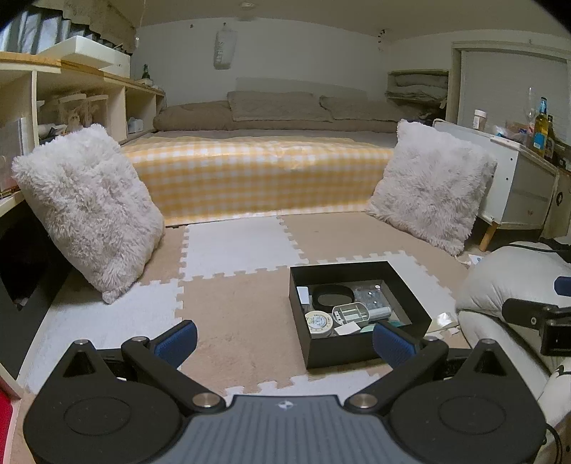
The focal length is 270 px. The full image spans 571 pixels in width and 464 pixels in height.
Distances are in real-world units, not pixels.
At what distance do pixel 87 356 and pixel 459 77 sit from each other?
222.1cm

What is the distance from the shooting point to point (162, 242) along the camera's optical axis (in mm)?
688

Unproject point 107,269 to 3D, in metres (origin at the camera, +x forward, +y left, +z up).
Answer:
(0.456, 0.359, -0.018)

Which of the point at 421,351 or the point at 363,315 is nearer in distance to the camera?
the point at 421,351

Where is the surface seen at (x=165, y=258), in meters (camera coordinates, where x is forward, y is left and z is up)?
(0.615, 0.294, 0.005)

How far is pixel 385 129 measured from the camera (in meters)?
1.88

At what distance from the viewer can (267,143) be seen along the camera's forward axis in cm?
76.1

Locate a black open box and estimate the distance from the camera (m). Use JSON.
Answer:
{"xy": [341, 352], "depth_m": 0.356}

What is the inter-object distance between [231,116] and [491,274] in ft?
5.68

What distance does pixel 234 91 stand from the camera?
1777 millimetres

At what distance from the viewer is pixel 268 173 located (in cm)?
74.4

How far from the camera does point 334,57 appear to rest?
177.2 cm

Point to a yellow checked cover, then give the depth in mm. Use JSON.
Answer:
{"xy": [257, 178], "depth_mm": 750}

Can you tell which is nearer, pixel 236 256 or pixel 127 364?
pixel 127 364

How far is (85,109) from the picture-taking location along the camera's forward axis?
0.65 m

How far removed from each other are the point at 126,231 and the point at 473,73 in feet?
7.01

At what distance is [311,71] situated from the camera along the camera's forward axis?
182.4cm

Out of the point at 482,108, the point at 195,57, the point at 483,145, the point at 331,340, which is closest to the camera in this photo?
the point at 331,340

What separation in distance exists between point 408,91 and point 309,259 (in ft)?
6.72
